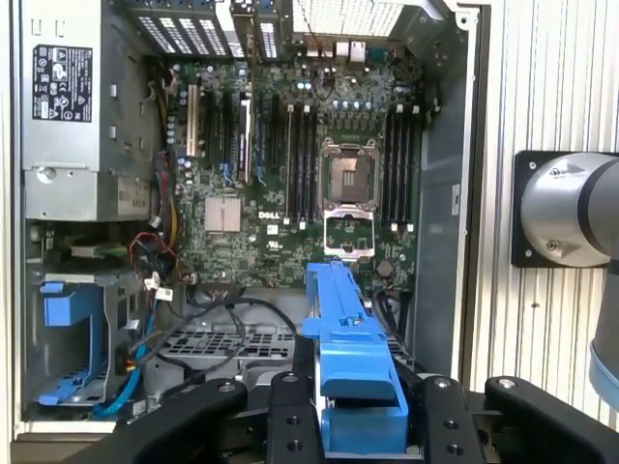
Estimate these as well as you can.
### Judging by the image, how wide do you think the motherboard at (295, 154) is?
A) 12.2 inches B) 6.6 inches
A) 12.2 inches

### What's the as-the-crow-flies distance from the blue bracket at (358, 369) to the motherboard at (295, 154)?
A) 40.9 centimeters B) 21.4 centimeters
A) 40.9 centimeters

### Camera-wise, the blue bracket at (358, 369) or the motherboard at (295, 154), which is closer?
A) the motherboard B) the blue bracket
B) the blue bracket

